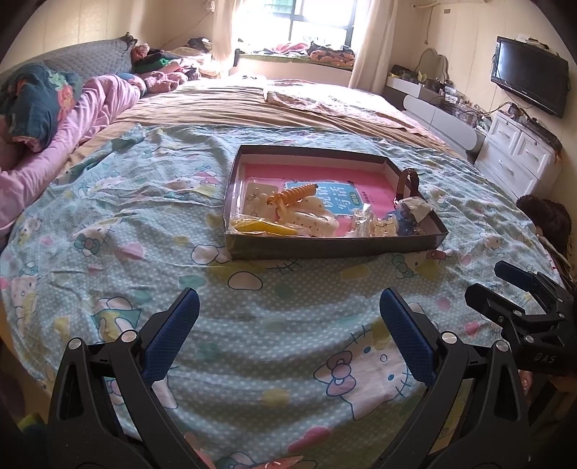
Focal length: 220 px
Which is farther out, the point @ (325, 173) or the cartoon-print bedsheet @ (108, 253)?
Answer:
the point @ (325, 173)
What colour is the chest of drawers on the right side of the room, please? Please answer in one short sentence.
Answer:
The chest of drawers is white.
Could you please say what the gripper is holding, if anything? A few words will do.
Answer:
Nothing, it is empty.
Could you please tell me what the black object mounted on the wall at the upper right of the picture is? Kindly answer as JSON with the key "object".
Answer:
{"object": "television"}
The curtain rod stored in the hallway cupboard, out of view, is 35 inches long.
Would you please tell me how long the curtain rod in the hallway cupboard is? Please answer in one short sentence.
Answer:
The curtain rod is 35 inches long.
